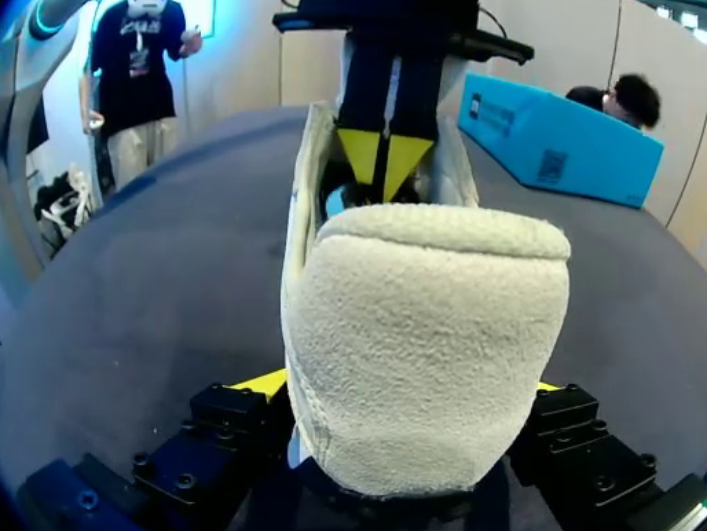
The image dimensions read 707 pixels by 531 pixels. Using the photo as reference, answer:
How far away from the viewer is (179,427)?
11.5 centimetres

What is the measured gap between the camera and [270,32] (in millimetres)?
1379

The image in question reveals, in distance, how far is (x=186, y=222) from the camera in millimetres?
267

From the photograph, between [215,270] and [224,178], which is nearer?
[215,270]

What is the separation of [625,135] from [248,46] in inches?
79.91

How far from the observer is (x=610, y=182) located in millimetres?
313

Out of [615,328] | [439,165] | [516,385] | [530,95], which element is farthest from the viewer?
[530,95]

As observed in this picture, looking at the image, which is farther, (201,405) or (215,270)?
(215,270)

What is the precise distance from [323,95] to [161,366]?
1.789 m

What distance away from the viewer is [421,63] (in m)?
0.112

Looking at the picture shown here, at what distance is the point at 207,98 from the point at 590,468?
2.196m

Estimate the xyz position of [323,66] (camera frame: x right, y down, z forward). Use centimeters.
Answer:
(-22.1, -118.1, 143.8)

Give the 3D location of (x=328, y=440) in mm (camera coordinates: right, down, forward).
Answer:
(-8, 43, 63)

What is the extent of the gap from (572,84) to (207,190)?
6.691 ft

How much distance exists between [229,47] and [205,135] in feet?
4.772

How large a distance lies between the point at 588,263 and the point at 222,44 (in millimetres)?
2145

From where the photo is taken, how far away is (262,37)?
1391 mm

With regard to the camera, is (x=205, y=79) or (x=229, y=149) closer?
(x=229, y=149)

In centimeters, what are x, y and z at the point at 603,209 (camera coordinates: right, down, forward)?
(37.1, -8.7, 31.0)

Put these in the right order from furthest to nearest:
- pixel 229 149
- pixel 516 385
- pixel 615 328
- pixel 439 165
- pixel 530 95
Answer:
pixel 229 149
pixel 530 95
pixel 615 328
pixel 439 165
pixel 516 385

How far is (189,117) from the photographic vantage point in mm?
1586

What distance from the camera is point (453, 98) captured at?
1.437 m

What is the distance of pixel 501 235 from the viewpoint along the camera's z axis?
5.0cm
